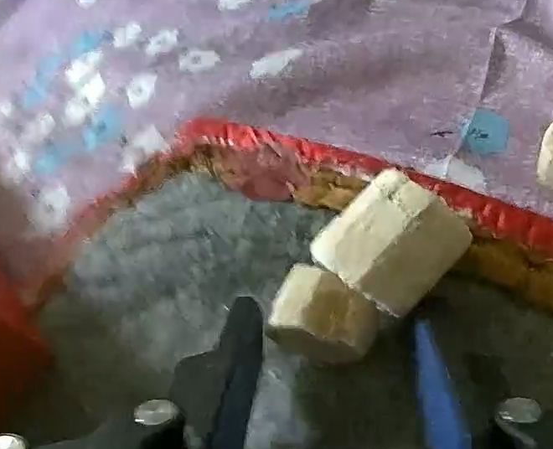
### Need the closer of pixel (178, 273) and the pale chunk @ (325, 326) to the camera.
the pale chunk @ (325, 326)

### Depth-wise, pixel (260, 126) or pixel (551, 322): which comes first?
pixel (551, 322)

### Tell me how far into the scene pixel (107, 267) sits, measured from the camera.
160 mm

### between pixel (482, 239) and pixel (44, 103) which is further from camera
pixel (44, 103)

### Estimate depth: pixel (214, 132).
176 mm

